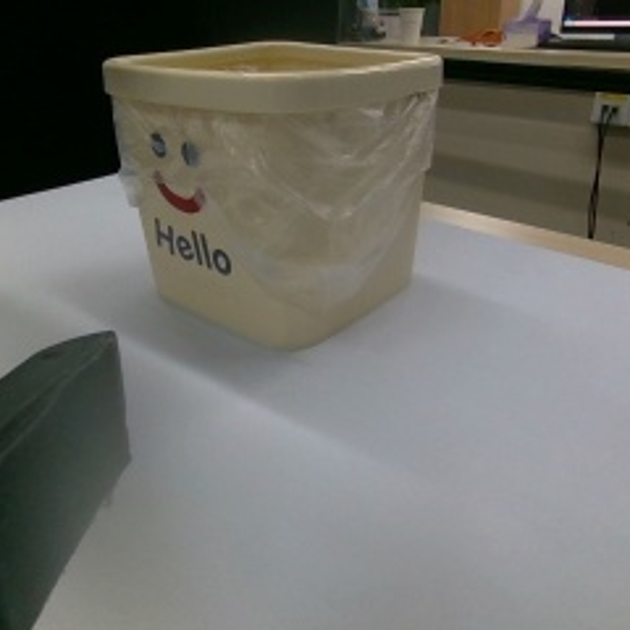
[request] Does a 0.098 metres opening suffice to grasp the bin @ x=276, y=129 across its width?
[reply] no
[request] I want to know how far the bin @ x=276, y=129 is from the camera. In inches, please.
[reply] approximately 10.3 inches
